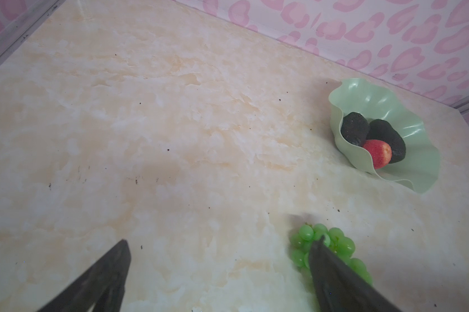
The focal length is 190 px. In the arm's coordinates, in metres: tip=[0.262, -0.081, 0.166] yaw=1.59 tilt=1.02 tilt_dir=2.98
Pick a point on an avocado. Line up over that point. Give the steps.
Avocado: pixel (382, 132)
Going straight down, the gripper lands at: (179, 257)
Error right in the picture ~ 0.374 m
Error up in the picture ~ 0.201 m
Picture right, in the arm's axes = (cos(yaw), sin(yaw)) = (cos(1.59), sin(1.59)) = (-0.019, 1.000)
Picture up, in the arm's axes = (-sin(yaw), cos(yaw)) = (-1.000, -0.019)
Move = error right * picture right + error up * picture up = 0.374 * (-0.019, 1.000) + 0.201 * (-1.000, -0.019) = (-0.208, 0.370) m
Goal = tip + move = (0.262, -0.081) + (-0.208, 0.370) = (0.054, 0.289) m
Length of the move = sqrt((-0.208)**2 + 0.370**2) = 0.424 m
Lined up already (within 0.02 m)? 0.424 >= 0.02, so no
